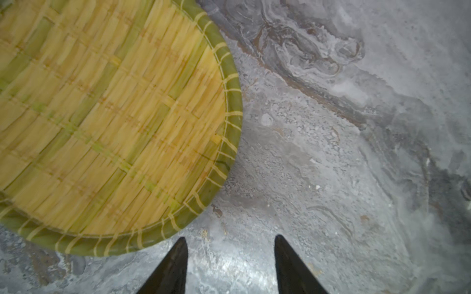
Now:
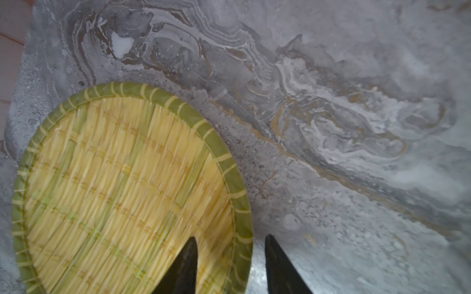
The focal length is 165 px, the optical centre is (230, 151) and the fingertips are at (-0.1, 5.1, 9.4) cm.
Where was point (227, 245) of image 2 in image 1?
[220, 125]
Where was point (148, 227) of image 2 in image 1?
[137, 121]
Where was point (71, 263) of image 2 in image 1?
[36, 159]
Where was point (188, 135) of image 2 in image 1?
[188, 29]
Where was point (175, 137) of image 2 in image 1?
[174, 30]
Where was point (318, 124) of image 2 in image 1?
[287, 46]
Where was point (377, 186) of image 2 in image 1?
[323, 94]
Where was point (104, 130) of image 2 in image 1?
[92, 15]
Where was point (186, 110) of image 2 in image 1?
[189, 1]
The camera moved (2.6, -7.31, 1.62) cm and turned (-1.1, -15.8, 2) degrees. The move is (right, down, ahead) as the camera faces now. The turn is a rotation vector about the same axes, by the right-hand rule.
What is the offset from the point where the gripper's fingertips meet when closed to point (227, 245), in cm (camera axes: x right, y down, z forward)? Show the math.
Same point in image 1: (220, 125)
Lens distortion: small
With the camera's turn undone = (220, 125) rotated by (1.1, 15.8, -2) degrees = (265, 121)
Parallax in y = 121 - 245 = -124 px
Pixels from centre = 121 - 151 = -30 px
Depth = (focal length · move down - pixels from centre · move ahead) / parallax = (165 · (-7.31) - (-30) · 1.62) / (-124) = (-1206.15 - (-48.6)) / (-124) = -1157.55 / (-124) = 9.3 cm
Right of the camera ≈ -0.2 cm
Down from the camera ≈ 5.0 cm
From the fingertips = (right, down, depth) - fingertips = (-0.2, 5.0, 9.3) - (-0.1, 5.1, 9.4) = (-0.1, -0.1, -0.1) cm
Would the fingertips close on that exact spot? yes
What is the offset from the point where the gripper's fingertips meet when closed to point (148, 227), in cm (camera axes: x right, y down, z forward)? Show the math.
Same point in image 1: (137, 121)
Lens distortion: small
With the camera's turn undone = (137, 121) rotated by (1.1, 15.8, -2) degrees = (189, 123)
Parallax in y = 123 - 227 = -104 px
Pixels from centre = 123 - 151 = -28 px
Depth = (focal length · move down - pixels from centre · move ahead) / parallax = (165 · (-7.31) - (-28) · 1.62) / (-104) = (-1206.15 - (-45.36)) / (-104) = -1160.79 / (-104) = 11.2 cm
Right of the camera ≈ -5.6 cm
Down from the camera ≈ 4.8 cm
From the fingertips = (right, down, depth) - fingertips = (-5.6, 4.8, 11.2) - (-0.1, 5.1, 9.4) = (-5.5, -0.3, 1.8) cm
Would the fingertips close on that exact spot? no
